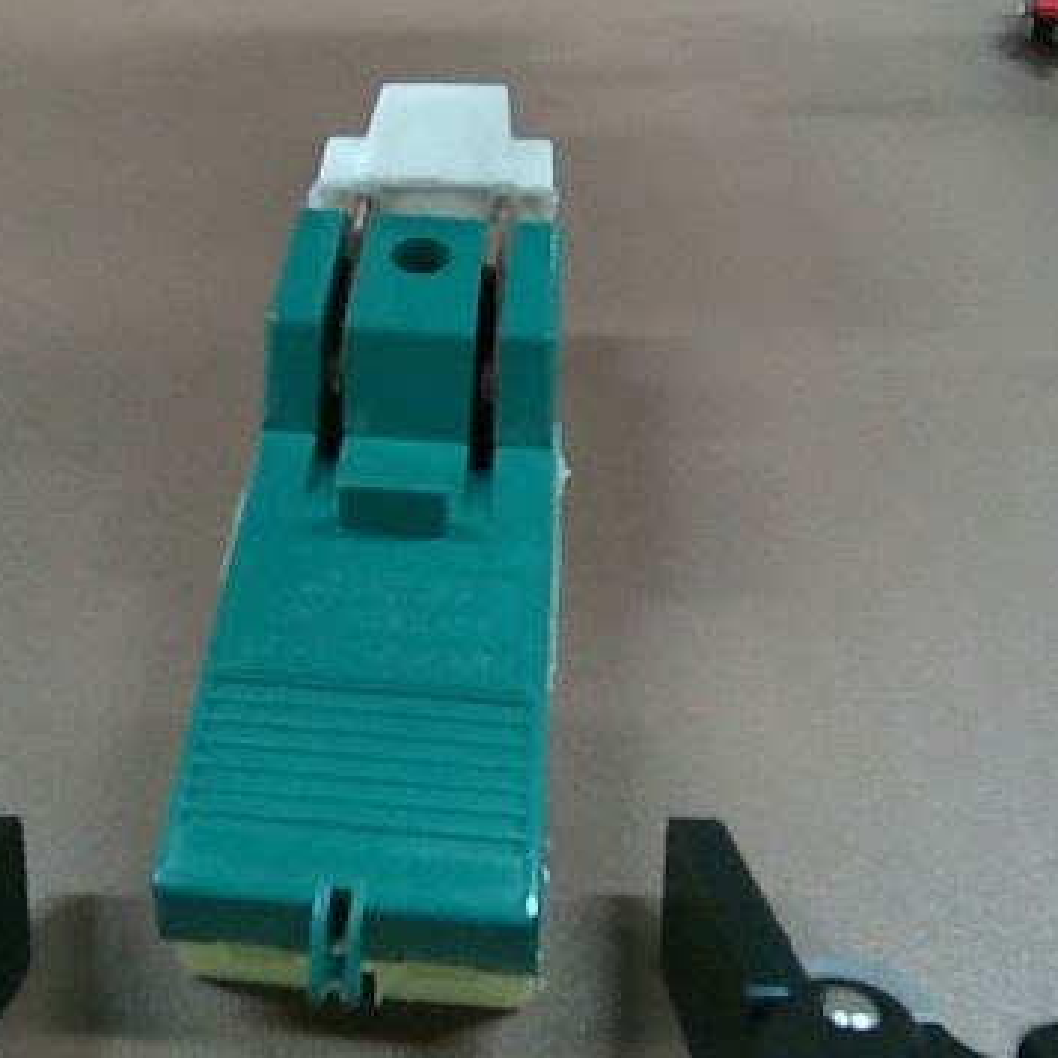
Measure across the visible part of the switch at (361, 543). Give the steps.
Physical span ≈ 4.3 cm
Edge pixels: (232, 538), (559, 553)
Apparent span = √((559 − 232)² + (553 − 538)²) = 327 px
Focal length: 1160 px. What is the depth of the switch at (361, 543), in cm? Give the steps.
Distance = focal length × physical span ÷ apparent span = 1160 × 4.3 ÷ 327 = 15.3 cm
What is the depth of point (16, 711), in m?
0.172
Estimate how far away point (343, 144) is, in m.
0.190
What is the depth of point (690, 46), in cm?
30.9
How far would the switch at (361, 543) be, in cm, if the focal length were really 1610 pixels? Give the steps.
Distance = focal length × physical span ÷ apparent span = 1610 × 4.3 ÷ 327 = 21.2 cm
